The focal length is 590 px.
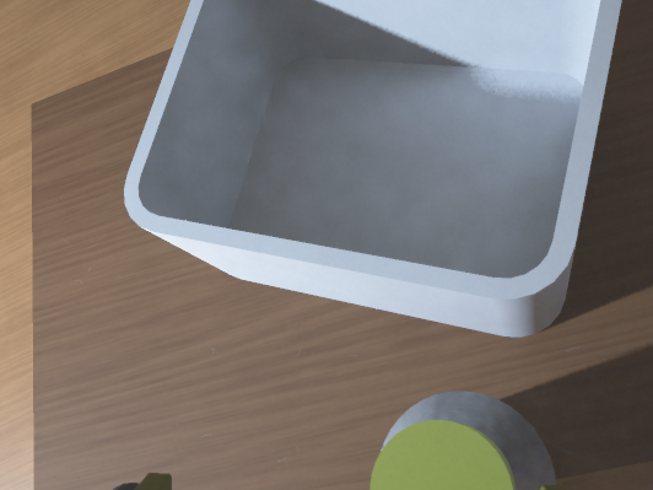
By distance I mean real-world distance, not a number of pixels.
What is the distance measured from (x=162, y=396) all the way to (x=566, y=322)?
0.649 feet

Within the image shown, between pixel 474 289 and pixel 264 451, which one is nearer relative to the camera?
pixel 474 289

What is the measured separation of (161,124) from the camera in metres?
0.26

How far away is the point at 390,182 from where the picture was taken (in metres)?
0.29

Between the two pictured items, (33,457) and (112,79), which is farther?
(112,79)

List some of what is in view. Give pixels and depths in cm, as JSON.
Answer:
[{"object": "bin", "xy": [384, 133], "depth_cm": 30.2}, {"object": "bottle", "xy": [460, 479], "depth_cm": 12.0}]

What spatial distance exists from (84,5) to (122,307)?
0.723ft

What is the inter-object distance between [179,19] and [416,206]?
0.21m

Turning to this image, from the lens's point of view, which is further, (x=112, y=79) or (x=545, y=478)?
(x=112, y=79)

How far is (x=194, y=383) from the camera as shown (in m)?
0.30

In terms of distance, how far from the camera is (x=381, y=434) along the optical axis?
260mm

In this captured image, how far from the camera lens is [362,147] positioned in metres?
0.30

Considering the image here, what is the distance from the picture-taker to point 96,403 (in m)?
0.31

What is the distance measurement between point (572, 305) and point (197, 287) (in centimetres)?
18.6

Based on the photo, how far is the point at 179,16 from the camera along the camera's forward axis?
14.94 inches

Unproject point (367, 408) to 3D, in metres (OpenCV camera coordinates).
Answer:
(0.019, 0.074, 0.265)

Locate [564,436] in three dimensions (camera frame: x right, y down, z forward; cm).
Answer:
(9.7, 7.8, 23.5)

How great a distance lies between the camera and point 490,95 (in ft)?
0.95
